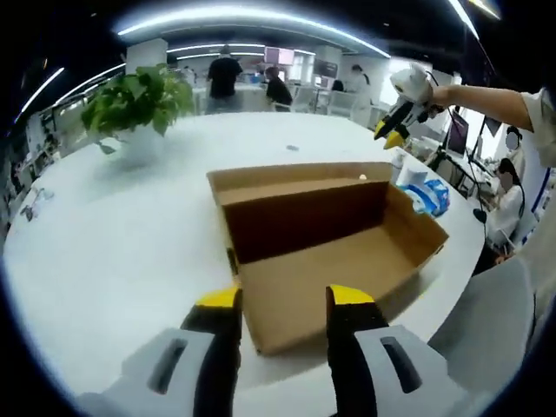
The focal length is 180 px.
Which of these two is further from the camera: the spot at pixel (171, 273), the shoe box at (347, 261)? shoe box at (347, 261)
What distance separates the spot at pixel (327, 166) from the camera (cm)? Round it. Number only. 42
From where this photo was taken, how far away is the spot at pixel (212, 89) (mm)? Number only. 2147
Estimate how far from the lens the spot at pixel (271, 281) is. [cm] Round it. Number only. 22
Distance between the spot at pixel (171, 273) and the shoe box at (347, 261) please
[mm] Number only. 258
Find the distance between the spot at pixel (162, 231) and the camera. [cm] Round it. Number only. 26
